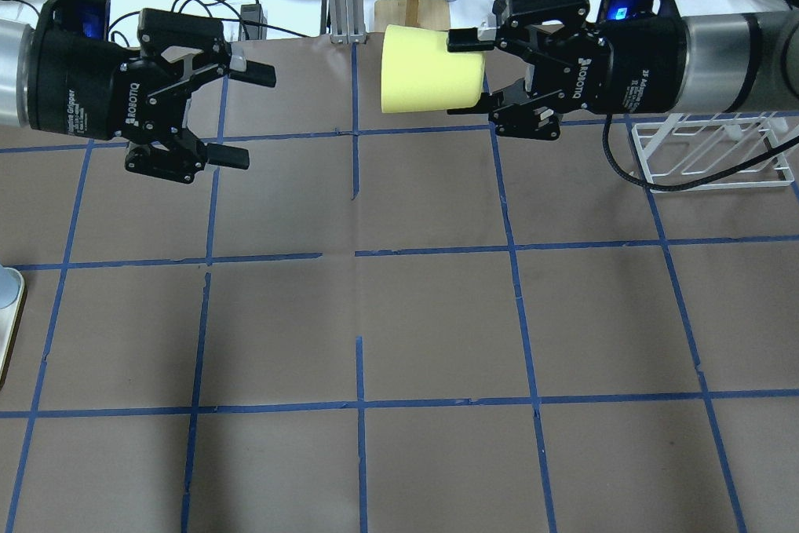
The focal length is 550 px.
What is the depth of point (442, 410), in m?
0.776
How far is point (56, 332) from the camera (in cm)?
86.1
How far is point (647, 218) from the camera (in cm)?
88.1
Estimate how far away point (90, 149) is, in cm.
99.8
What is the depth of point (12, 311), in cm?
87.0
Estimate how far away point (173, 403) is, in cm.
80.1
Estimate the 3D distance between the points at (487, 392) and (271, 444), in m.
0.315
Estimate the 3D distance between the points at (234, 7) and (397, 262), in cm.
74.9
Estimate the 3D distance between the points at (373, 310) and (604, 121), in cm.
53.4
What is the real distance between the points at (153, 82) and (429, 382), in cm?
55.9
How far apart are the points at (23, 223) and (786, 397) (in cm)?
120.8
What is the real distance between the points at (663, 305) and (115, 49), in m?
0.802
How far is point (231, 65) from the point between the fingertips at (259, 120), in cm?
6.3
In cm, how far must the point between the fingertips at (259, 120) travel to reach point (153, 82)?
9.3
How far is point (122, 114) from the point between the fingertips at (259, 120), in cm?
10.9
